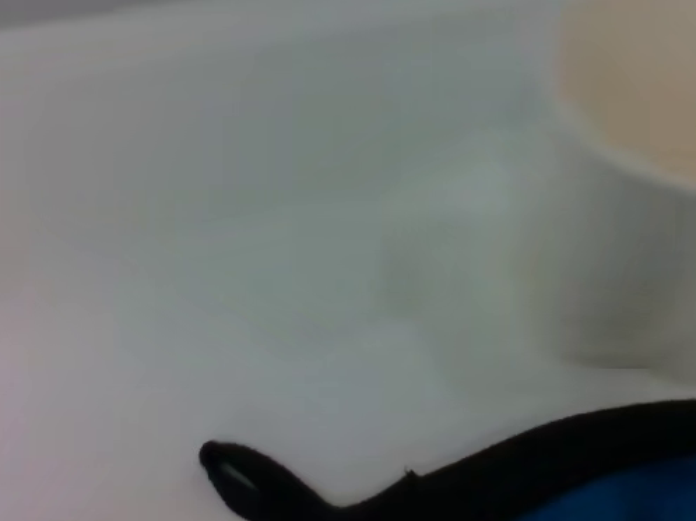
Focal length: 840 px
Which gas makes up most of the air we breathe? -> Nitrogen
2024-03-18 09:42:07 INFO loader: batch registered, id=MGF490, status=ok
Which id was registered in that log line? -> The registered id was MGF490.
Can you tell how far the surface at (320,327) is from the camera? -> 23.1 centimeters.
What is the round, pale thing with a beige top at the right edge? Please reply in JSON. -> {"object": "cup-like container"}
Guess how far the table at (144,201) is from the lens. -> 25.4 centimeters.
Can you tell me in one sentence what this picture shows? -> A blurry close-up shows a pale cup-like container on a whitish surface, with a black-edged blue item in the bottom right corner.
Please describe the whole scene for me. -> The view is mostly a smooth, whitish surface that is out of focus. A pale, round container that looks like a cup is cut off by the right edge, and its top looks beige. Along the bottom is a dark, curved edge with a loop-like tip, bordering something blue.
